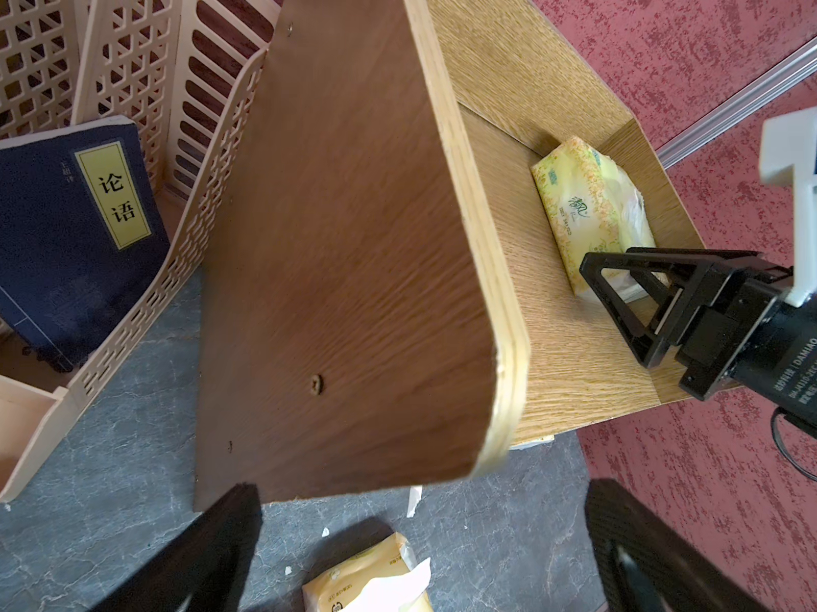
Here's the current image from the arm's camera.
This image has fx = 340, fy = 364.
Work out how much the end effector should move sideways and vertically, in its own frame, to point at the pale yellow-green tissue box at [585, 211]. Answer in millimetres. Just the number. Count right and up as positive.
(+131, +24)

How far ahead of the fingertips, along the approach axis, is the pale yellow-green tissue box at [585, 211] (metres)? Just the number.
0.218

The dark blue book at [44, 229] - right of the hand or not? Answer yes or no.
No.

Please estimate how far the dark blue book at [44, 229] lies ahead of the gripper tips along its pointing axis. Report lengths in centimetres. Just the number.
18.7

